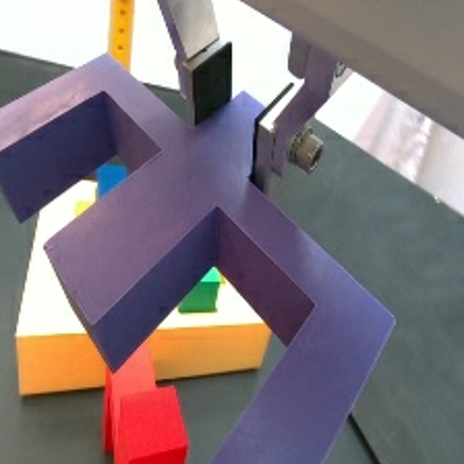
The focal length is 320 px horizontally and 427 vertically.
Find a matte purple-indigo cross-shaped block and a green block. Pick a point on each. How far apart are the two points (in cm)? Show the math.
Matte purple-indigo cross-shaped block: at (187, 206), depth: about 11.8 cm
Green block: at (201, 299), depth: about 30.9 cm
Offset across the image: about 5.2 cm
Depth offset = 30.9 - 11.8 = 19.1 cm
Total distance = sqrt(offset across the image^2 + depth offset^2) = sqrt(5.2^2 + 19.1^2) = 19.8 cm
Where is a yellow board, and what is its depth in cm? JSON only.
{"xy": [54, 353], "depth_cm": 26.1}
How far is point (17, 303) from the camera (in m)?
0.338
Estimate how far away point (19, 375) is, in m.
0.258
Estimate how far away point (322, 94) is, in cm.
9.8
